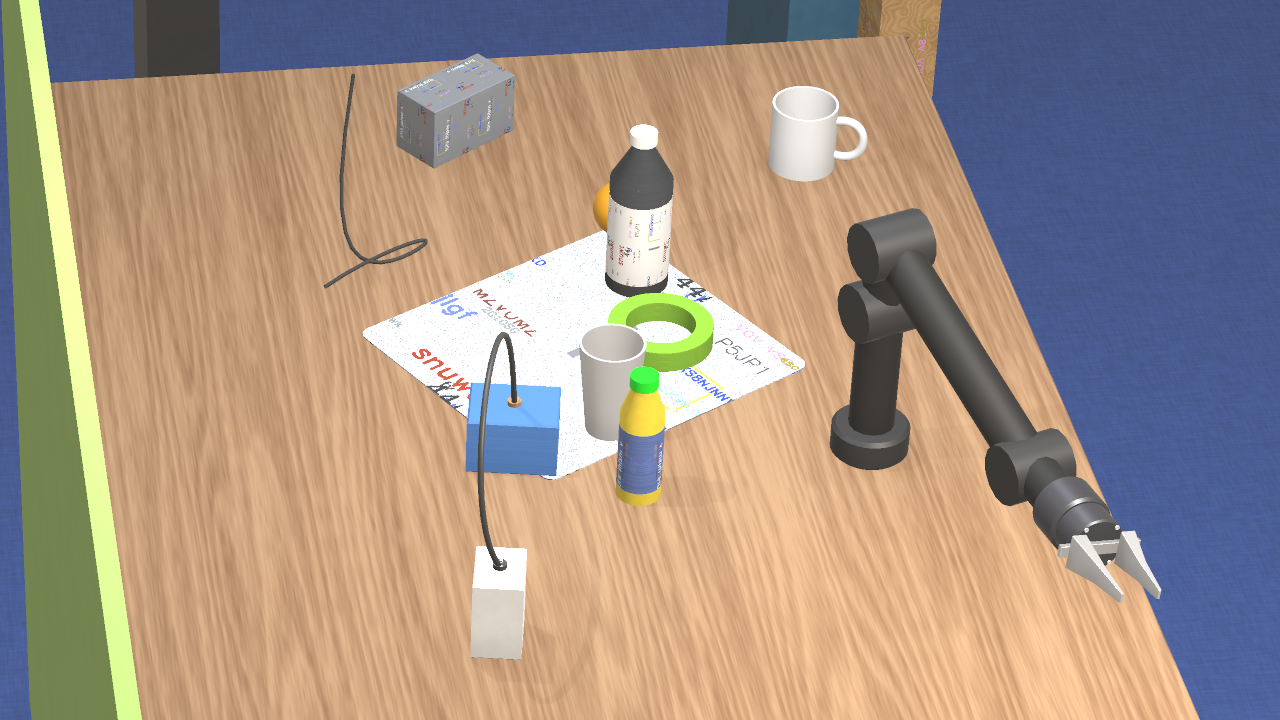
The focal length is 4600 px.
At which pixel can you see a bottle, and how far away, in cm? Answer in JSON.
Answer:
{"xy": [641, 440], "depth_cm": 469.3}

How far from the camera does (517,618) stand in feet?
14.740

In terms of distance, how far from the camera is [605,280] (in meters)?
5.067

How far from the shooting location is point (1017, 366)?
4.976 meters

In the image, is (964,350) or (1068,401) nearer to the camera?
(964,350)

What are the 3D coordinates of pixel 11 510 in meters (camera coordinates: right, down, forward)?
(-0.850, 0.203, 6.223)

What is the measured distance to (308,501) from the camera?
472.2 cm

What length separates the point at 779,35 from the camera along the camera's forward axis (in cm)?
668.7

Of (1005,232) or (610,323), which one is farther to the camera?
(1005,232)

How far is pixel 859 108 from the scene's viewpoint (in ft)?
17.684

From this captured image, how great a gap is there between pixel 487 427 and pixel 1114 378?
203.6 cm

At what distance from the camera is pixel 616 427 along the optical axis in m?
4.817

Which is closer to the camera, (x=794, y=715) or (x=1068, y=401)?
(x=794, y=715)

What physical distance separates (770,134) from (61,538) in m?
1.028

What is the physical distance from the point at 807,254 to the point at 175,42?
1363 millimetres

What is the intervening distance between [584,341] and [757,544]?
0.291 meters

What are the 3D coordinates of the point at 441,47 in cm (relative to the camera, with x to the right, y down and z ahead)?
(-31.3, -49.2, 724.8)

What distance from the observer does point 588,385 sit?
479.2cm
